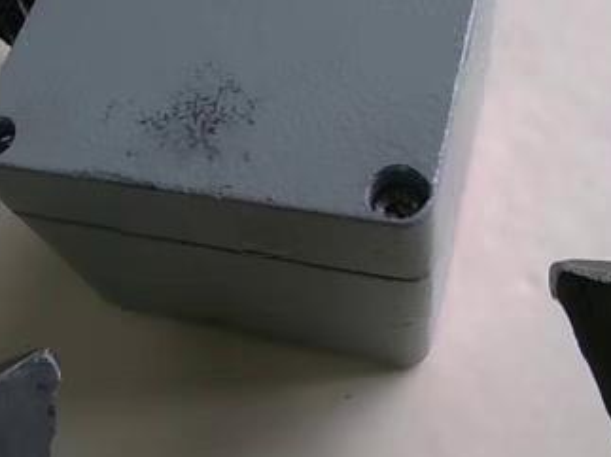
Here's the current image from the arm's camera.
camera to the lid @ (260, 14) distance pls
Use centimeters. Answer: roughly 11.9 cm
